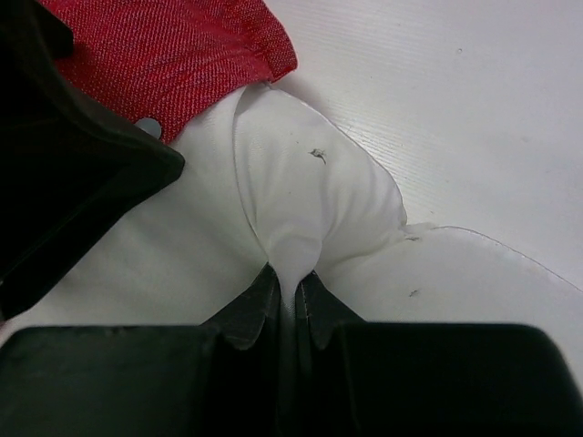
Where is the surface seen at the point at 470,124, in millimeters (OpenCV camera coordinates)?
(132, -67, 258)

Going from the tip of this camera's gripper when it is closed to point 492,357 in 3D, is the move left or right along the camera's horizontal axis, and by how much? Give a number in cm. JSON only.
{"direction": "right", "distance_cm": 1.8}

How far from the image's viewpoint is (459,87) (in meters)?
0.264

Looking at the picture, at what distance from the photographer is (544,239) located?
0.768 ft

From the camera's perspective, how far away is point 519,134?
0.249 meters

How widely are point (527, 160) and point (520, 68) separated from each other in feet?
0.226

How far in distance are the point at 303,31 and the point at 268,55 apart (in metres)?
0.098

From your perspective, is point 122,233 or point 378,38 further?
point 378,38

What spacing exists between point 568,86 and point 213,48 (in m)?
0.242

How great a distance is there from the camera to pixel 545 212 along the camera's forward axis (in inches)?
9.31

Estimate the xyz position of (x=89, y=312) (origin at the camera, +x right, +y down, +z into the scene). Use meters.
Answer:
(-0.080, 0.039, 0.143)

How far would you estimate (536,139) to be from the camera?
0.805 ft

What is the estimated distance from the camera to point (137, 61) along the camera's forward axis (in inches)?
5.99

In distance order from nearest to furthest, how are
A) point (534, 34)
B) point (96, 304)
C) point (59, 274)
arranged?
point (59, 274) → point (96, 304) → point (534, 34)

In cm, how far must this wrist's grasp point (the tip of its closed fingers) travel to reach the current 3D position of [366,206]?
4.2

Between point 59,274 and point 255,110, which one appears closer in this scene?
point 59,274

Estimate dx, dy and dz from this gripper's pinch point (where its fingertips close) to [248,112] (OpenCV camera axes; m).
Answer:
(-0.018, -0.067, 0.009)

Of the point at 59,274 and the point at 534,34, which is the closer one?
the point at 59,274

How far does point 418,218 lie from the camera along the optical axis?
25.7cm

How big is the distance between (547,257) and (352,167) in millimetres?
169

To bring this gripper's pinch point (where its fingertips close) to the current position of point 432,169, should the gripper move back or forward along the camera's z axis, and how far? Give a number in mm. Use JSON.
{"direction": "forward", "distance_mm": 111}

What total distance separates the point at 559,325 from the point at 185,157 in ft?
0.720

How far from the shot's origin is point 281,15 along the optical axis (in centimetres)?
31.3

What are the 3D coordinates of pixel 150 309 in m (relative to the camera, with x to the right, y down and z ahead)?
(-0.054, 0.036, 0.141)

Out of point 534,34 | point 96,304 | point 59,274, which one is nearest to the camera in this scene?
point 59,274

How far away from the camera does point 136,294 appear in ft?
0.463

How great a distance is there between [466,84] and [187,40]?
20.5 cm
